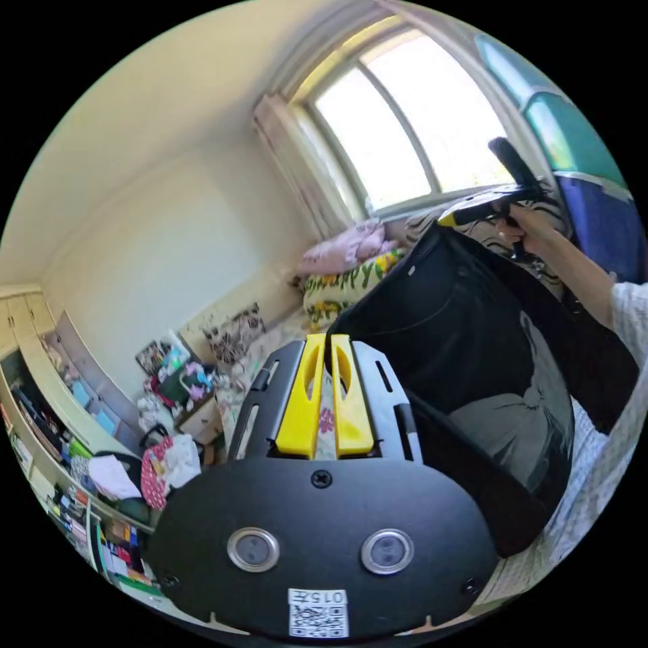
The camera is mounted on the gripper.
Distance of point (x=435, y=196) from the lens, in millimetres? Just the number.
1273
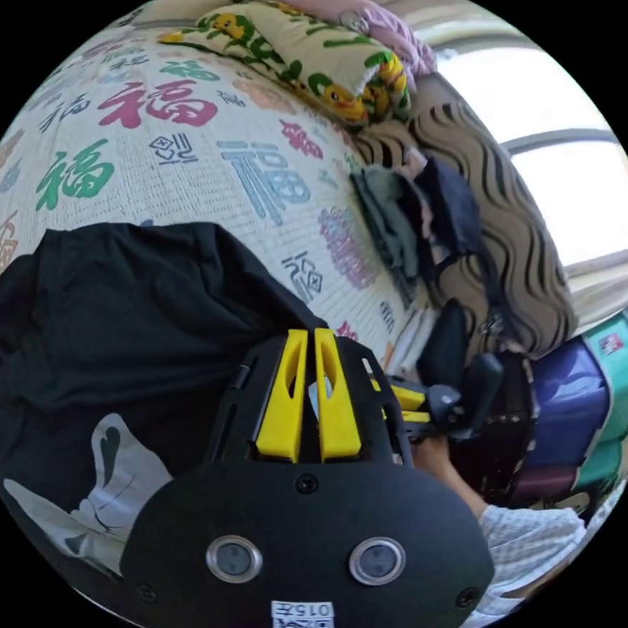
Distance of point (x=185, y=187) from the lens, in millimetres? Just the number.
205
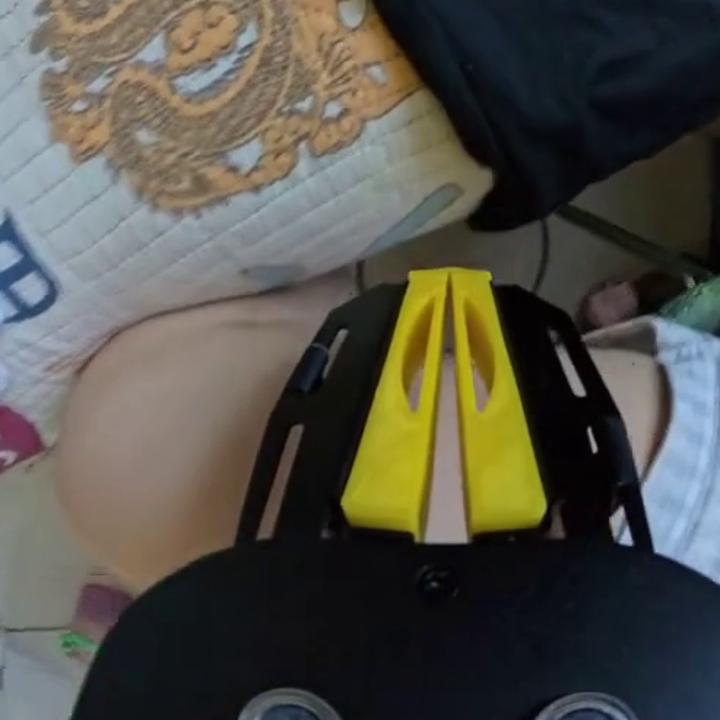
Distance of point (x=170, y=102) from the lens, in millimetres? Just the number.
143
